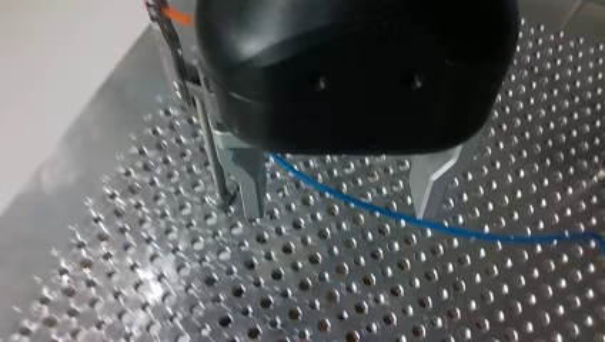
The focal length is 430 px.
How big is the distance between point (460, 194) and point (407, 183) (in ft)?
0.138

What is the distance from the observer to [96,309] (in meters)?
0.277

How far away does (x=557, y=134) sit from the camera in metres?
0.373

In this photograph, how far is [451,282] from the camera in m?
0.304

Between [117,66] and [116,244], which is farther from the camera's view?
[117,66]

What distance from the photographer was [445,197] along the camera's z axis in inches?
13.19

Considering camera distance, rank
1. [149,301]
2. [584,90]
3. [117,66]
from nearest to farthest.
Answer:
[149,301] → [117,66] → [584,90]

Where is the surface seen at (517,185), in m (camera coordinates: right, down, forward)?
(0.167, 0.004, 0.345)

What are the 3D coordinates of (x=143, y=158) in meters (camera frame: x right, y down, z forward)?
(-0.123, -0.016, 0.328)

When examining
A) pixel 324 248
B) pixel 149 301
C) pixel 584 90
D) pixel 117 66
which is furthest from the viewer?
pixel 584 90

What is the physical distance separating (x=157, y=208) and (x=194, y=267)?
52mm

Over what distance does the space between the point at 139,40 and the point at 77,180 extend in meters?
0.141

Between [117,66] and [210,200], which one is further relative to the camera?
[117,66]

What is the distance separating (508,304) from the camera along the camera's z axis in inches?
11.82

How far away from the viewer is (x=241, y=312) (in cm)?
28.5

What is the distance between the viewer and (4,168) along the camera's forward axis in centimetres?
31.6

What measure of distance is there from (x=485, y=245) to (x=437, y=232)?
0.037 metres

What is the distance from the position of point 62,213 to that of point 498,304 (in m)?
0.309

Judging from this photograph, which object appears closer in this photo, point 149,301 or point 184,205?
point 149,301

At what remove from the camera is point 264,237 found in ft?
1.021

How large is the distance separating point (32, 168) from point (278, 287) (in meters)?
0.200

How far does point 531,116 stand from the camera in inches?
14.97

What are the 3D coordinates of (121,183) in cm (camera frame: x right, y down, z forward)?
(-13.4, 0.2, 31.7)
